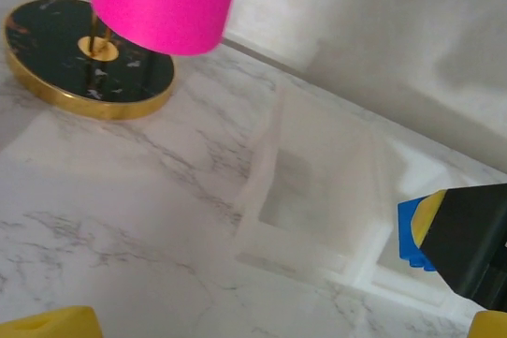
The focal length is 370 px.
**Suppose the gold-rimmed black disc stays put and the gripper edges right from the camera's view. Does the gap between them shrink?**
no

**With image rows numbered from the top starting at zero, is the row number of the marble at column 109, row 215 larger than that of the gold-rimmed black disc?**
yes

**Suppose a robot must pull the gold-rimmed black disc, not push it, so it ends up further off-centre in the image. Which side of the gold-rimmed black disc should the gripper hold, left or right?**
left

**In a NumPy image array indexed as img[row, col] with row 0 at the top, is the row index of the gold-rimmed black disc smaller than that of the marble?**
yes

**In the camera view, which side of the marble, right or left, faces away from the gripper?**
left

